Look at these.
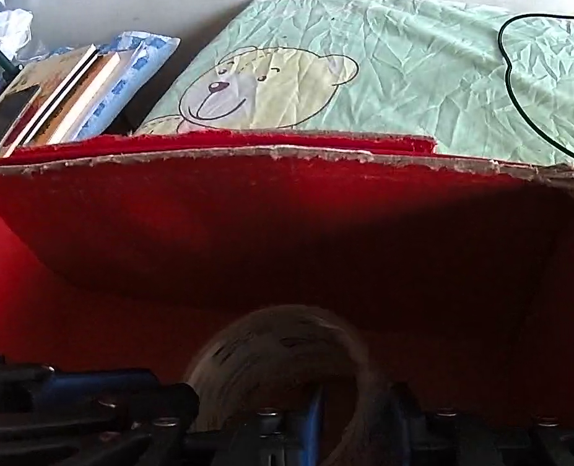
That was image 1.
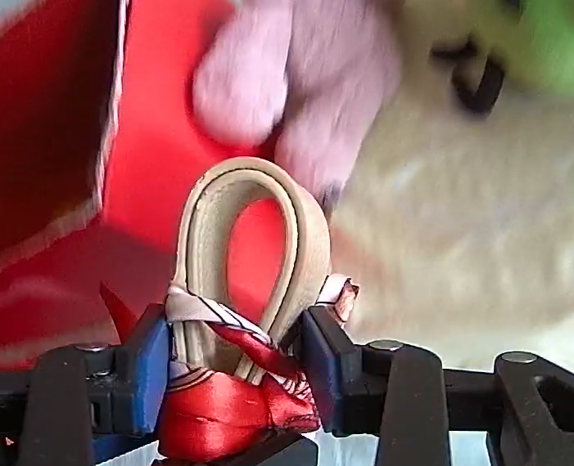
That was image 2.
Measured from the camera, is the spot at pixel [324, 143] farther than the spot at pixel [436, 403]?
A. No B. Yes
B
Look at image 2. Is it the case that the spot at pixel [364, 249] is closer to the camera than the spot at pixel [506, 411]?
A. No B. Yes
A
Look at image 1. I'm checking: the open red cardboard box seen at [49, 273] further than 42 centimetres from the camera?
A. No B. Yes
A
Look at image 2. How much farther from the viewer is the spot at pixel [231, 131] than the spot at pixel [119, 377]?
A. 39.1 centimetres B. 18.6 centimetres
B
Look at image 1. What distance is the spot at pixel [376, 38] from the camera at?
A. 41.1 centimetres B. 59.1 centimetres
A
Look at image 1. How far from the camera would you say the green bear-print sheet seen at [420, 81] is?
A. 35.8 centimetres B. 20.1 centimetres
A
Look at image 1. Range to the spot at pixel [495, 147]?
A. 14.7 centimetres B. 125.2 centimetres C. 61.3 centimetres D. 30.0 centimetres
D
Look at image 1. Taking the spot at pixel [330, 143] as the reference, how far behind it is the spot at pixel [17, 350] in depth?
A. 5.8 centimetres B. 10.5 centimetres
B
